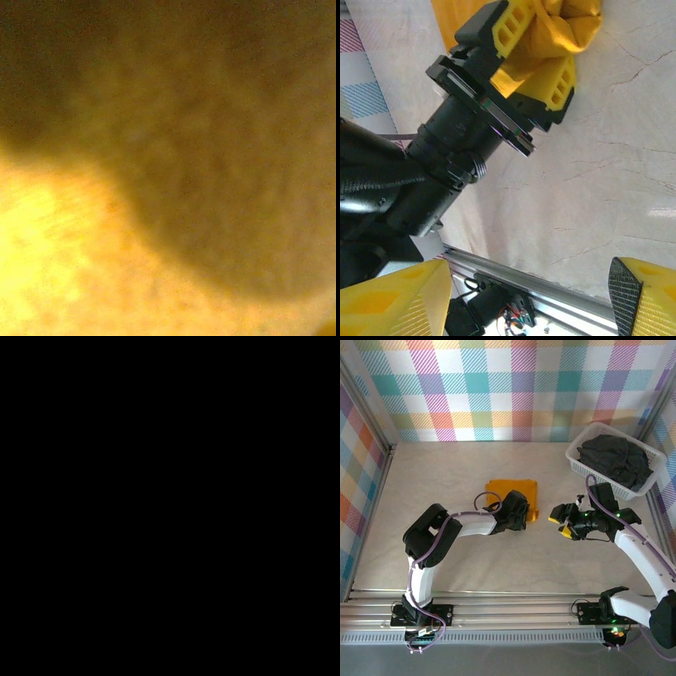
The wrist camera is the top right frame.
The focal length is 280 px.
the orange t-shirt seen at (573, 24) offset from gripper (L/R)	Right 3.7 centimeters.
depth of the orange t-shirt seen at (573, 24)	21.8 centimeters.
